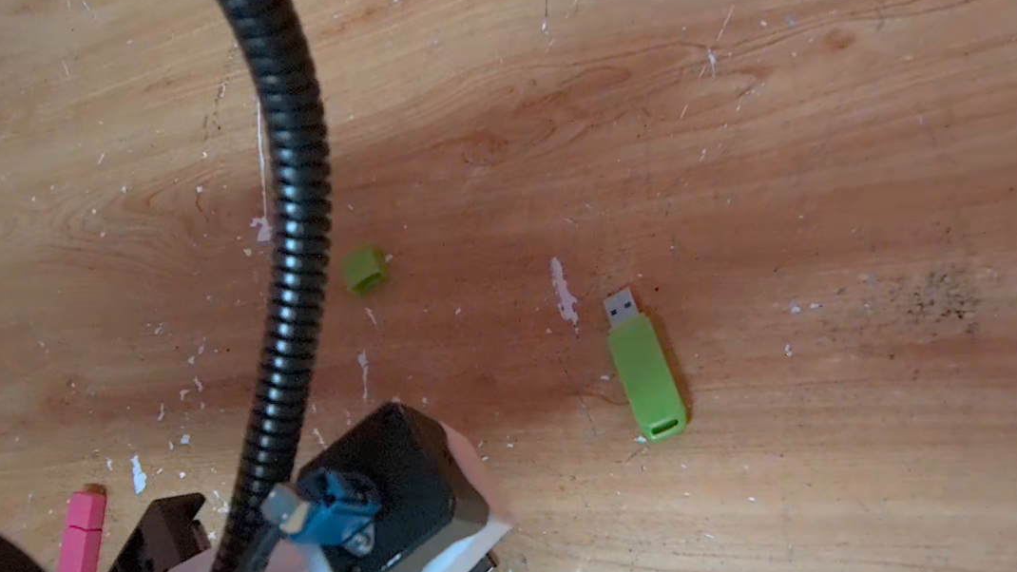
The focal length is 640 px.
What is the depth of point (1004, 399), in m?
0.204
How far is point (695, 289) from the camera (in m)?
0.246
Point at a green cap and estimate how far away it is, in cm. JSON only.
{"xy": [365, 270], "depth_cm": 30.0}
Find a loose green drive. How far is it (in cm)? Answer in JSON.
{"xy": [646, 378], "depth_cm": 23.9}
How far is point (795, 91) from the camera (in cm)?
24.2
